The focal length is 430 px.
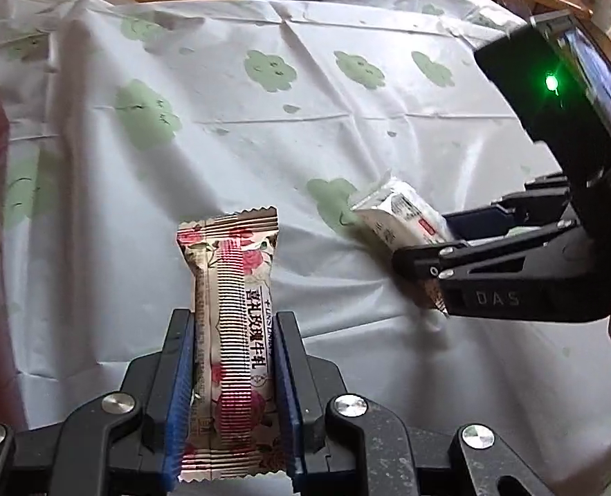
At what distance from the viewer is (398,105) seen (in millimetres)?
350

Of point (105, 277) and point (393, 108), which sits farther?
point (393, 108)

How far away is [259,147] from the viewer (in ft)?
0.902

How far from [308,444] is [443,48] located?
1.647 ft

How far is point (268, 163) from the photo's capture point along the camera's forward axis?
0.267 meters

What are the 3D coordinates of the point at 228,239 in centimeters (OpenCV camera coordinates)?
(-2.4, -0.3, 13.1)

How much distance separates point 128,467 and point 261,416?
0.146ft

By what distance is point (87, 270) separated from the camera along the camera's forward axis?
0.615ft

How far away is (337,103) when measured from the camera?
330 mm

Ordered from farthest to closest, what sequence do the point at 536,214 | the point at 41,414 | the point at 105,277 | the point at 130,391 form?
the point at 536,214
the point at 105,277
the point at 41,414
the point at 130,391

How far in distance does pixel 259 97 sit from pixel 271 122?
3.1cm

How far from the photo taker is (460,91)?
1.306 feet

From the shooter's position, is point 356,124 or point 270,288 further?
point 356,124

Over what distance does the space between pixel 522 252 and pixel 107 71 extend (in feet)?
0.935

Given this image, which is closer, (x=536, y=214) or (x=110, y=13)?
(x=536, y=214)

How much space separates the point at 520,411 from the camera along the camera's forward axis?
0.195 meters

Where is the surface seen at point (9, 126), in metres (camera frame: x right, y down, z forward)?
(-0.205, -0.083, 0.235)

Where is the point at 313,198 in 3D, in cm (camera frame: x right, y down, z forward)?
(0.5, -3.0, 25.7)

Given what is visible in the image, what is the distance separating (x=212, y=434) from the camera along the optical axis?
0.328 ft

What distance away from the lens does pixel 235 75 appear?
1.068 feet

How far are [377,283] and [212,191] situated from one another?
0.351 feet

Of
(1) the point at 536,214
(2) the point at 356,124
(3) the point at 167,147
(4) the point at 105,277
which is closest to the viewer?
(4) the point at 105,277

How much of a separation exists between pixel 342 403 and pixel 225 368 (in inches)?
1.49
